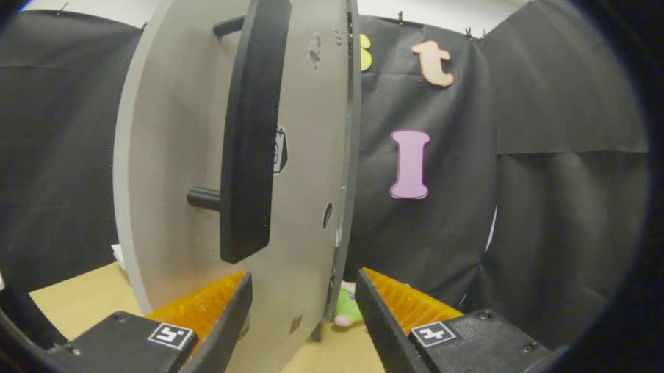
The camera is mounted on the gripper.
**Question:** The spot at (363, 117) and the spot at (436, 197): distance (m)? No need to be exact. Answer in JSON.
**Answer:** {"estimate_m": 0.47}

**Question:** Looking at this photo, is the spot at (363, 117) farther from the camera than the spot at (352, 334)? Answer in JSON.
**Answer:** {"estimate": true}

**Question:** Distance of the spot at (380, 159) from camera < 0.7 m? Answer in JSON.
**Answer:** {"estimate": false}

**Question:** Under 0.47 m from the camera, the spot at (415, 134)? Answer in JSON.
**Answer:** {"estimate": false}

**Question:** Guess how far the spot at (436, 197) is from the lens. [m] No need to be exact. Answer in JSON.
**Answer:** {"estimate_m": 0.88}

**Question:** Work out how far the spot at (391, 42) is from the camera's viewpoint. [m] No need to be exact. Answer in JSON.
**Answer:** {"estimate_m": 0.85}

